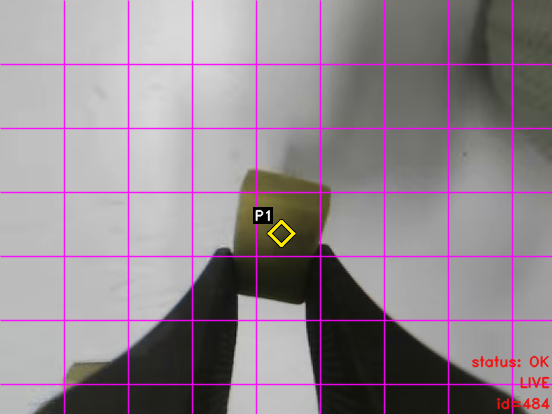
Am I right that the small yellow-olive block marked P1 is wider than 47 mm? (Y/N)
N
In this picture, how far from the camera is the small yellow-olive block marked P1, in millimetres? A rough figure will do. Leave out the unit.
107
